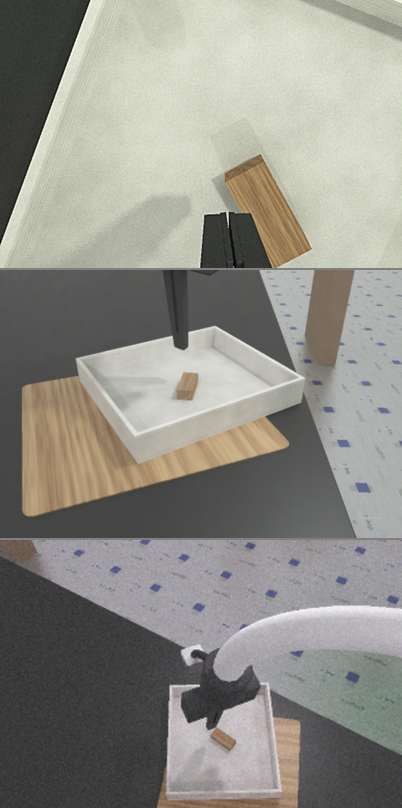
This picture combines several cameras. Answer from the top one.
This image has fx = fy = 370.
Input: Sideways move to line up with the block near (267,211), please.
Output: 22 mm to the right
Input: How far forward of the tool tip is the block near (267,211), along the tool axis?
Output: 35 mm
